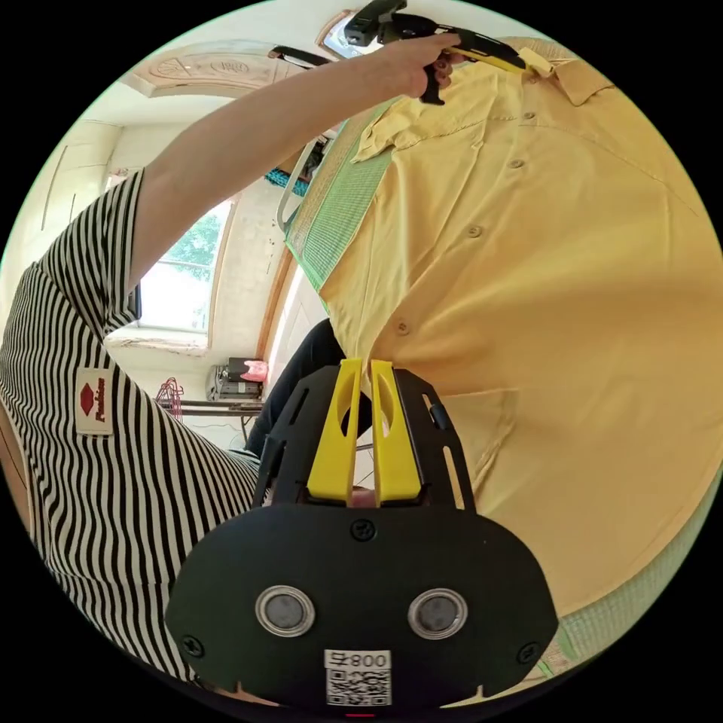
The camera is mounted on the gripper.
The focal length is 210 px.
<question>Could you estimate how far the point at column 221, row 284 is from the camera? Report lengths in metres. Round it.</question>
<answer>2.2 m.</answer>
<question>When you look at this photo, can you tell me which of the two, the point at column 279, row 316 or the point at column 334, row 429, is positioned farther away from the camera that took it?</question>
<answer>The point at column 279, row 316.</answer>
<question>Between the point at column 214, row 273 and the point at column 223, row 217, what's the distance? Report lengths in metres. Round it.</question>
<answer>0.7 m.</answer>
